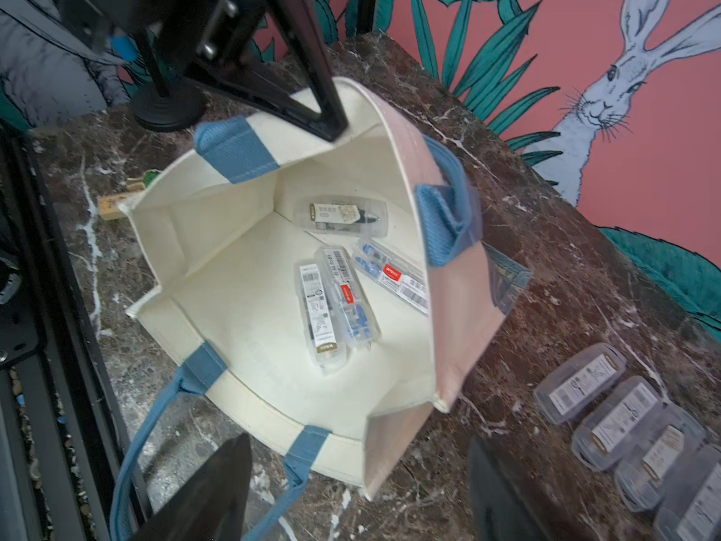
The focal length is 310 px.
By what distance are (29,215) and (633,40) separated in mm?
830

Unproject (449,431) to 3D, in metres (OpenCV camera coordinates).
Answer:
(0.103, 0.174, 0.352)

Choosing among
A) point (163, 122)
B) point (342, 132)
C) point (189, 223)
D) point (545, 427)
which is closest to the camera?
point (342, 132)

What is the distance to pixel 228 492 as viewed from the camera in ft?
0.256

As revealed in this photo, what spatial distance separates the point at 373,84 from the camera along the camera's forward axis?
62.7 cm

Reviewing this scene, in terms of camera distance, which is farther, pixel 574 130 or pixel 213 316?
pixel 574 130

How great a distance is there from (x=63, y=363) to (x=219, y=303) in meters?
0.182

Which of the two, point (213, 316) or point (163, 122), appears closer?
point (213, 316)

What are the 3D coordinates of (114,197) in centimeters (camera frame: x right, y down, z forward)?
(-34.9, -9.6, 43.0)

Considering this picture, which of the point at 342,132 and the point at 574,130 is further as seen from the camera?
the point at 574,130

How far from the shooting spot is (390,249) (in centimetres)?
39.1

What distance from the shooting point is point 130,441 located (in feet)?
1.024

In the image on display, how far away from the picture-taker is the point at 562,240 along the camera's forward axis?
19.87 inches

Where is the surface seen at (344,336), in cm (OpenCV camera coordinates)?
(-2.0, 7.6, 36.9)

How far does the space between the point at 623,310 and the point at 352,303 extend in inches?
16.10

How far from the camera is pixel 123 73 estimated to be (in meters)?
0.523

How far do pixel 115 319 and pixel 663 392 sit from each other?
27.90 inches

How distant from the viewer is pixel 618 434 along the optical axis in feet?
1.176

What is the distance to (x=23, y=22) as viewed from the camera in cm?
42.3

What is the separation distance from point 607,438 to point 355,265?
35.4cm

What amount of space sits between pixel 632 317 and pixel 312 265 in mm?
471

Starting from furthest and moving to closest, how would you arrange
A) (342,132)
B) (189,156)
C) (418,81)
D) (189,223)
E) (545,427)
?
1. (418,81)
2. (545,427)
3. (189,223)
4. (189,156)
5. (342,132)

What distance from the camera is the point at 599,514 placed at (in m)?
0.334
